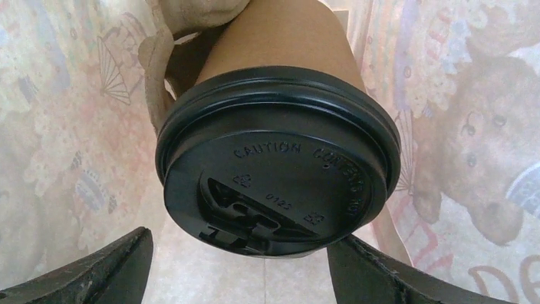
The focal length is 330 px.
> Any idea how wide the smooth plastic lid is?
7.7 centimetres
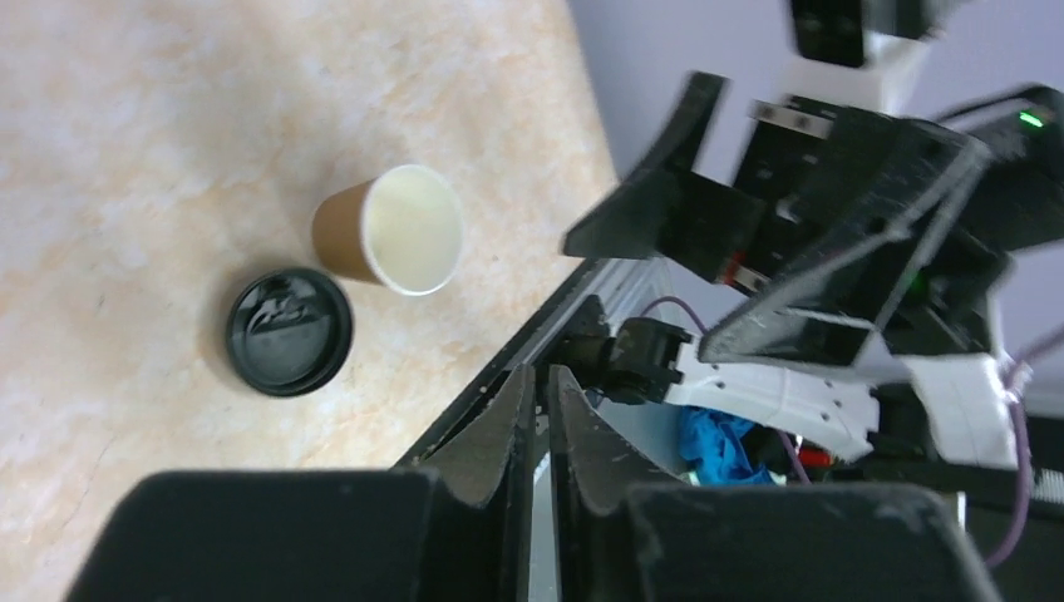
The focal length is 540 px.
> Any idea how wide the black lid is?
8.9 centimetres
